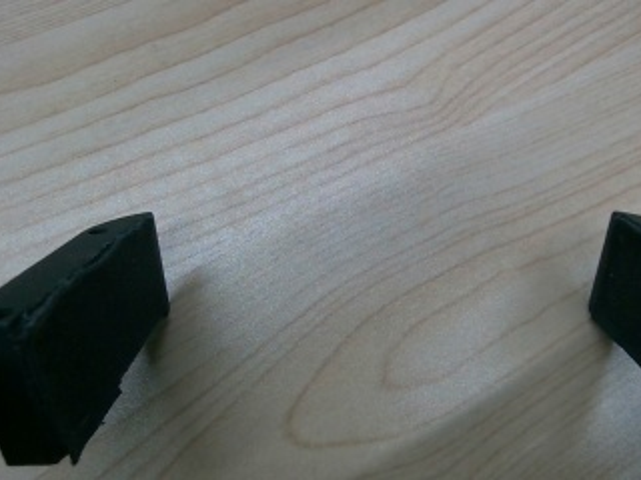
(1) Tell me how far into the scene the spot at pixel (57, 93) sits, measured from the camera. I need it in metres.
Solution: 0.121 m
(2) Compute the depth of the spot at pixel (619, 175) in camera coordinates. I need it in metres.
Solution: 0.106 m
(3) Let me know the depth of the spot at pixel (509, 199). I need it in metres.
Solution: 0.105 m
